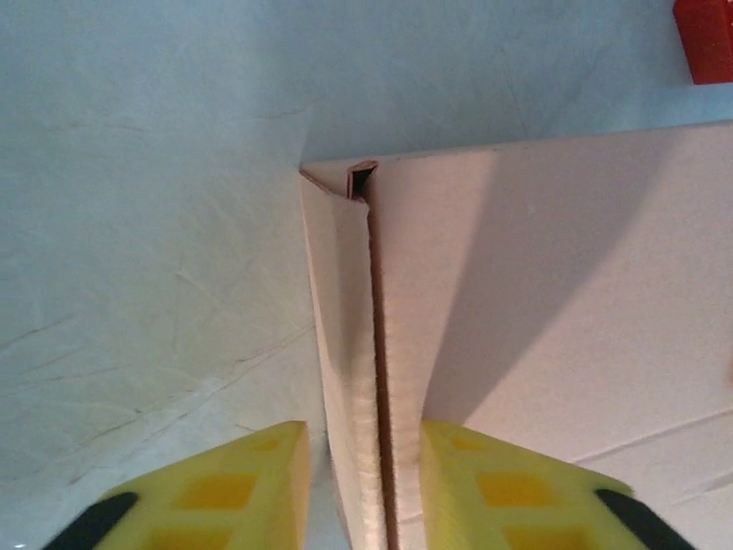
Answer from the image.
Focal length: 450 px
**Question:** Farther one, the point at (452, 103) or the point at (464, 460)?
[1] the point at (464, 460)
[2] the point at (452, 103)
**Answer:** [2]

